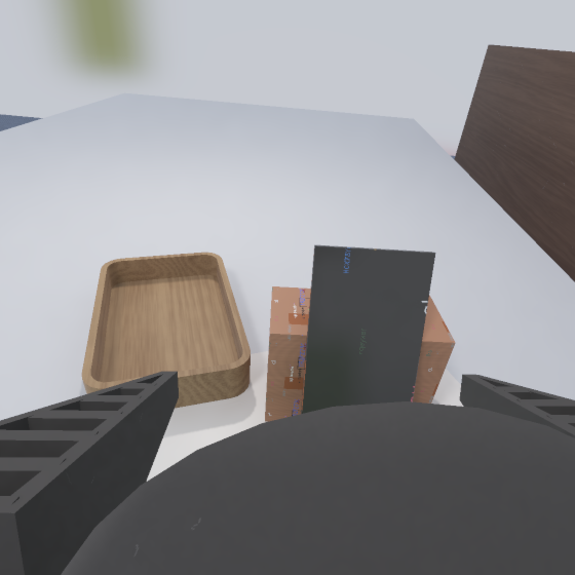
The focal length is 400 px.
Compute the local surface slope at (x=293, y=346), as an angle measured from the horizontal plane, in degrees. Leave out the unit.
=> 90
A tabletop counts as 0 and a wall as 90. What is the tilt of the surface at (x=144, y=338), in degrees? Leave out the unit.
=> 0
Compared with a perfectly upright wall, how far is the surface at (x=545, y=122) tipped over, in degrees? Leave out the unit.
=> 0
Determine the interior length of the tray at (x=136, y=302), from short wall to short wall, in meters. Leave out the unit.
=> 0.177
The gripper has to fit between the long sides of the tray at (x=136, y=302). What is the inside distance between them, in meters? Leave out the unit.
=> 0.113
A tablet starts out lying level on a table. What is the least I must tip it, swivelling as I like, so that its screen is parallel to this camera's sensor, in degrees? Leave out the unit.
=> 57
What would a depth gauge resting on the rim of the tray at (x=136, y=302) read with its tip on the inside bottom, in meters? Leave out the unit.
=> 0.027
